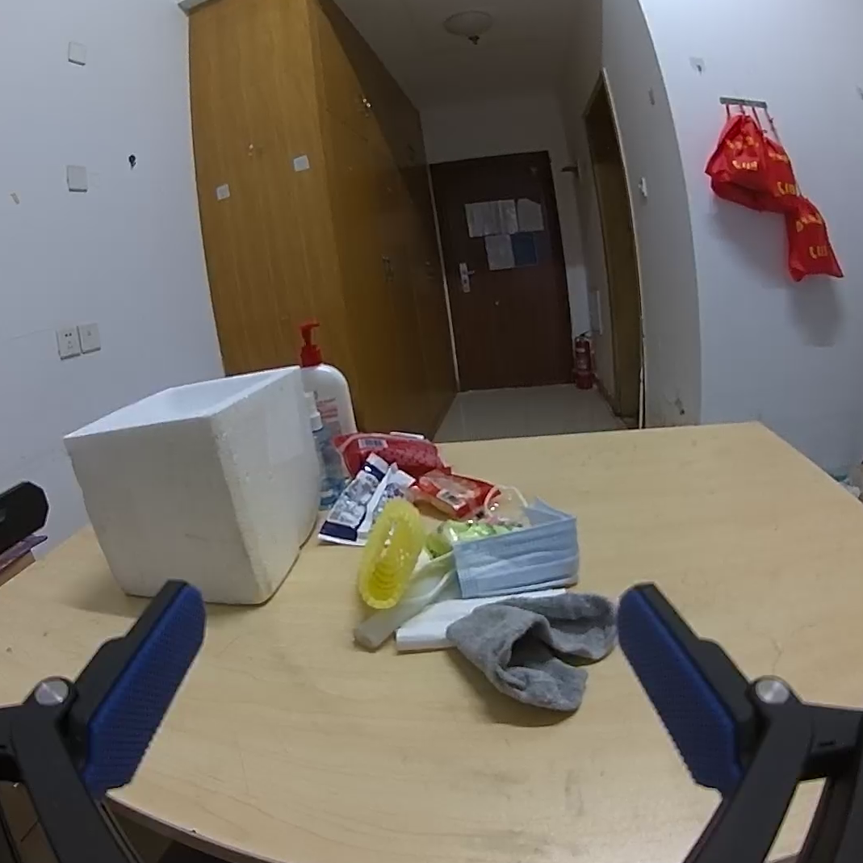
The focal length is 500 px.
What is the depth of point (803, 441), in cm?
144.7
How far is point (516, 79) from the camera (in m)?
2.989
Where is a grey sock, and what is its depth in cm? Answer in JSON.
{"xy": [522, 646], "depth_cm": 25.9}
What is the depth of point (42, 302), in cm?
106.4
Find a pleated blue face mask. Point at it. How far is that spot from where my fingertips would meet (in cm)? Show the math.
Where the fingertips would meet: pixel (413, 579), depth ≈ 12.9 cm
Pleated blue face mask: pixel (540, 555), depth ≈ 33.9 cm
Ahead = object depth - fingertip depth = 33.9 - 12.9 = 21.0 cm
Right of the fingertips ≈ 9.2 cm
Down from the fingertips ≈ 4.4 cm
Distance = √(ahead² + right² + down²) = √(21.0² + 9.2² + 4.4²) = 23.3 cm
